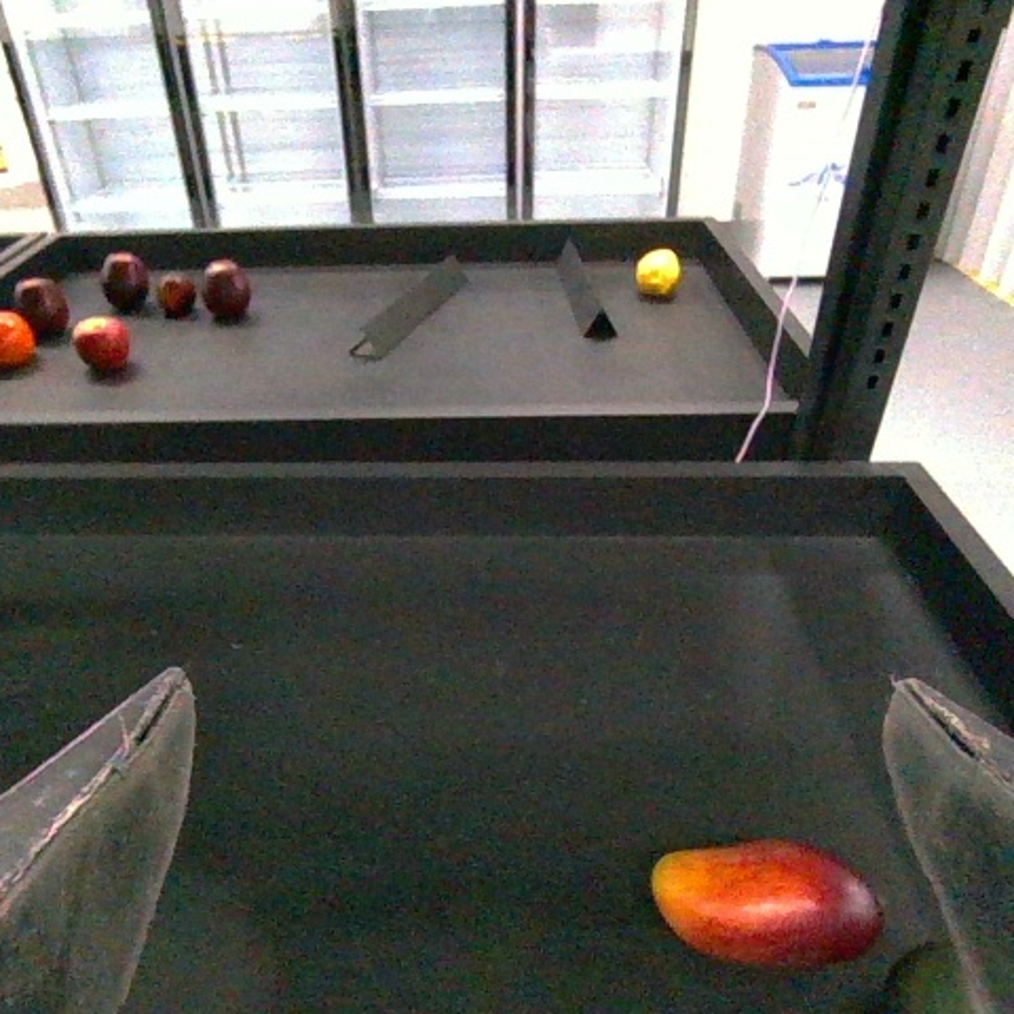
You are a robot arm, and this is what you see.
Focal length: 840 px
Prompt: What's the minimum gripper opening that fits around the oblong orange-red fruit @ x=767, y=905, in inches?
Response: 2.7 in

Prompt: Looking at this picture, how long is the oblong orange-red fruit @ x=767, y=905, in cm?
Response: Best guess, 12.1 cm.

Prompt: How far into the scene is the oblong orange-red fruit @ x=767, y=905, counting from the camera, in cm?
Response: 45.5 cm.

